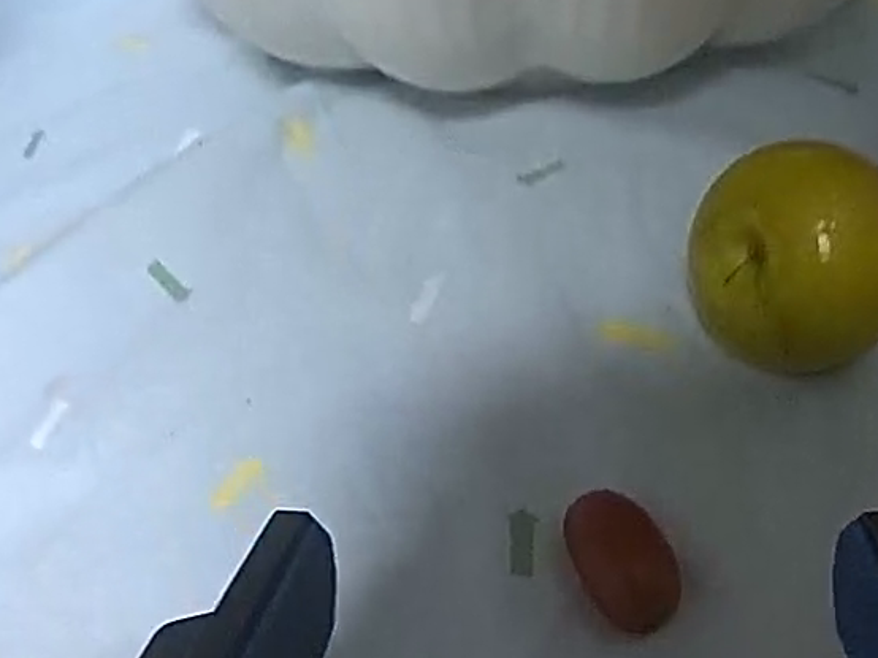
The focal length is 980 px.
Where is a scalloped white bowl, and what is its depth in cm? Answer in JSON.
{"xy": [533, 26], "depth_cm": 23.1}
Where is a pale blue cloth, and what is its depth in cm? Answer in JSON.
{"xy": [89, 311], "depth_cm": 23.3}
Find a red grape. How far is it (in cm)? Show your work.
Location: (623, 560)
Opposite edges: (579, 496), (662, 626)
Apparent size = √((662 - 579)² + (626 - 496)²) = 154 px
Real size ≈ 2.9 cm
Depth = focal length × real size / apparent size = 980 × 2.9 / 154 = 18.5 cm
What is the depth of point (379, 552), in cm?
18.2
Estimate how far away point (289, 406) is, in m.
0.208
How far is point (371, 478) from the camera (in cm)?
19.4
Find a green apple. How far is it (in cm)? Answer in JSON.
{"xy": [805, 259], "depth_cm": 18.5}
